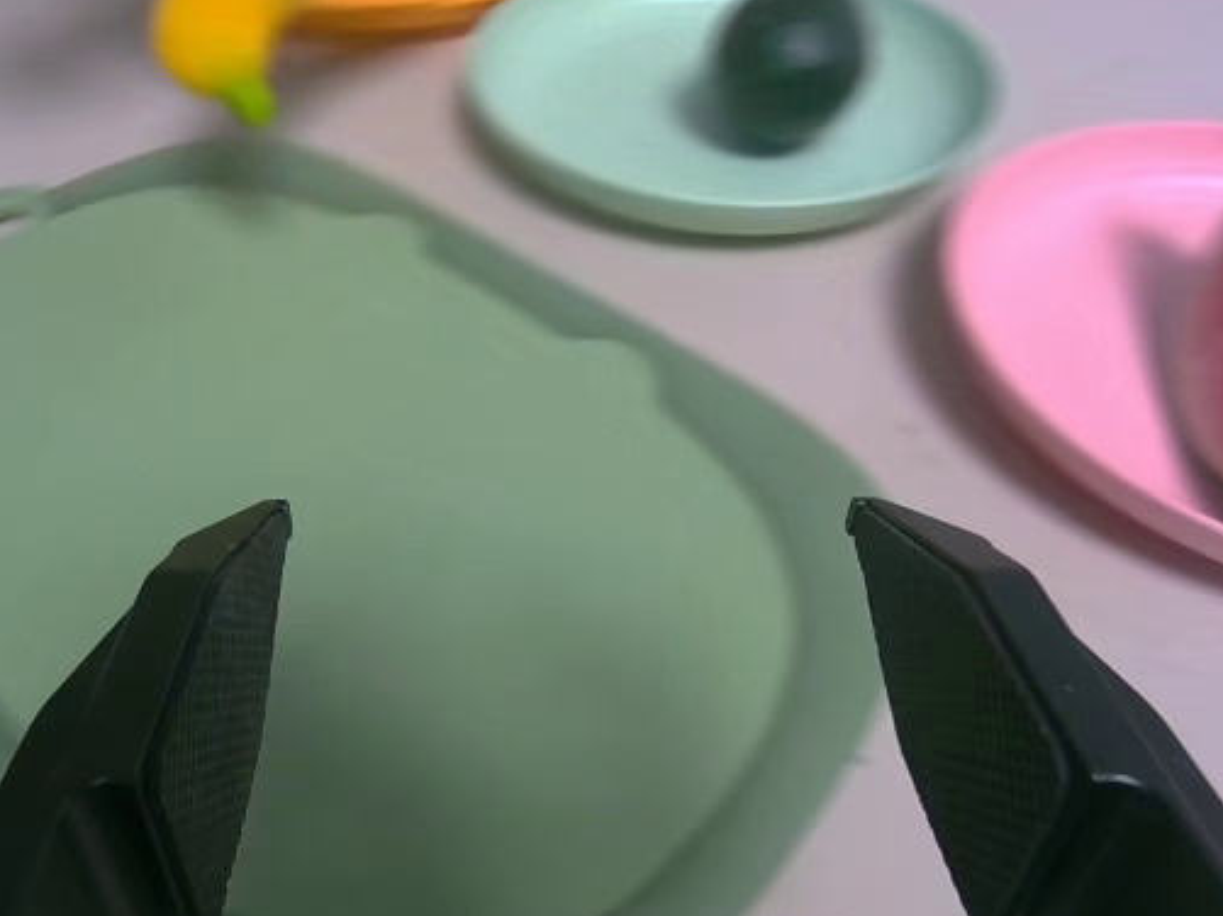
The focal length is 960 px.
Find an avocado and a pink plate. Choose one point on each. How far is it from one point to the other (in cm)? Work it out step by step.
Avocado: pixel (788, 69), depth ≈ 32.5 cm
Pink plate: pixel (1080, 244), depth ≈ 30.6 cm
Gap in the image plane ≈ 11.0 cm
Depth gap = 32.5 − 30.6 = 1.9 cm
Straight-line distance = √(gap in the image plane² + depth gap²) = √(11.0² + 1.9²) = 11.2 cm
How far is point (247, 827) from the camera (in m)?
0.205
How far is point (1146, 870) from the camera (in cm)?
7.4
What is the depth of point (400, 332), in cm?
30.2
